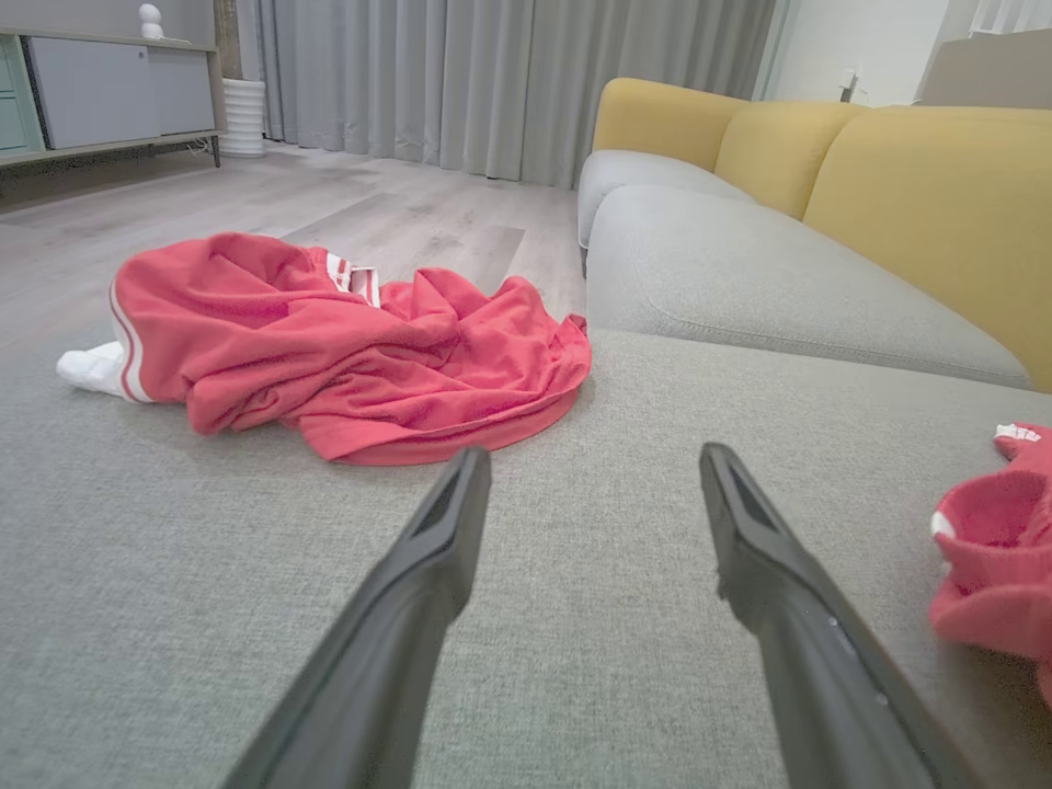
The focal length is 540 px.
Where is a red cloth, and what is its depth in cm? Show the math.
Position in the image: (403, 381)
Opposite edges: (117, 319), (575, 393)
Size in the image = √((575 - 117)² + (393 - 319)²) = 464 px
Actual size ≈ 22.3 cm
Distance = focal length · actual size / size in the image = 540 · 22.3 / 464 = 26.0 cm
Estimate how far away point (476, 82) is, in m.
3.245
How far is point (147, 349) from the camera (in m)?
0.241
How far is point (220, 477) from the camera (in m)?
0.224
